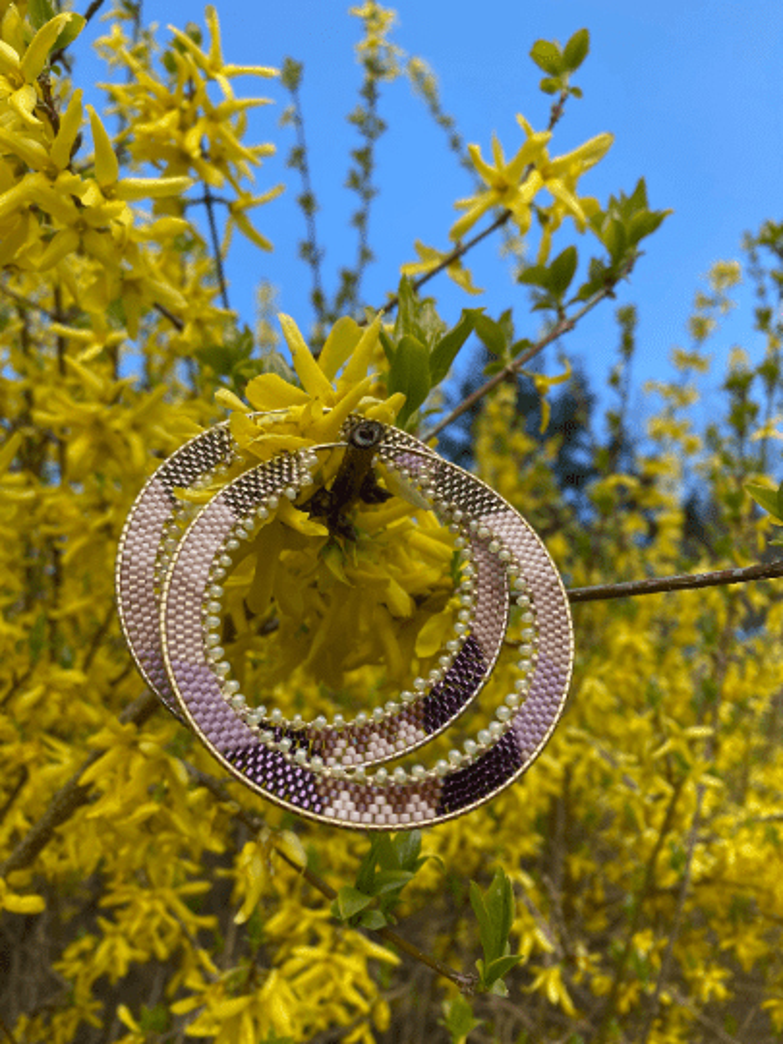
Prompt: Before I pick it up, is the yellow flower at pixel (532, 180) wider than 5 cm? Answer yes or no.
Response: No.

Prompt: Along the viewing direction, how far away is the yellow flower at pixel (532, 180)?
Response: 19.5 cm.

